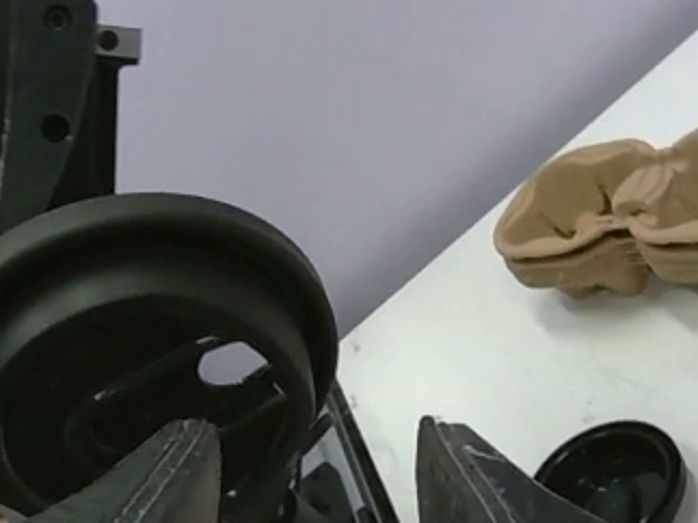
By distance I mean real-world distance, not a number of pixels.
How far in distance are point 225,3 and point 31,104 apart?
50.6 cm

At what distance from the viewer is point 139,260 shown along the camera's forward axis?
0.160 metres

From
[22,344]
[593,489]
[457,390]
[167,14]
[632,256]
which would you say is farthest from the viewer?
[167,14]

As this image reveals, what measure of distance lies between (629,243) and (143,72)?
1.359 feet

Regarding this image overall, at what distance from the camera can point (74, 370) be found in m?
0.165

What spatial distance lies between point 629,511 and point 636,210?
18.2cm

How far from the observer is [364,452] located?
0.641 m

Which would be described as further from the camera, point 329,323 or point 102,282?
point 329,323

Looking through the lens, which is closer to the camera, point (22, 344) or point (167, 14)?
point (22, 344)

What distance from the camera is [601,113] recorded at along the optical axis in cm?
80.1

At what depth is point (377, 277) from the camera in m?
0.816

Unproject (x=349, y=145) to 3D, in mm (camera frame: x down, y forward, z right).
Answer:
(-102, 765, 0)

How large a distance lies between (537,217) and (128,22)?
360mm

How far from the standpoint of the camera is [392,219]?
2.619 ft

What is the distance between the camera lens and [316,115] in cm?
74.9

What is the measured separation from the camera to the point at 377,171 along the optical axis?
2.555ft

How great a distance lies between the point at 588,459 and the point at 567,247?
0.444 feet

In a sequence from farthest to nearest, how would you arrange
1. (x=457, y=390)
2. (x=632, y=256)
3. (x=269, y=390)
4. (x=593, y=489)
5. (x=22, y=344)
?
1. (x=457, y=390)
2. (x=632, y=256)
3. (x=593, y=489)
4. (x=269, y=390)
5. (x=22, y=344)

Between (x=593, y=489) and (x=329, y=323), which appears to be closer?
(x=329, y=323)

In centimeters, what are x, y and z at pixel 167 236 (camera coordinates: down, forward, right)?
(-0.5, 16.4, -3.5)

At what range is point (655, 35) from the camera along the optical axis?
0.786 meters

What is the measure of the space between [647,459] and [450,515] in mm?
379

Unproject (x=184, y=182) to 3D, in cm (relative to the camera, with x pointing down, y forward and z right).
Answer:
(-6.9, 74.6, -14.4)
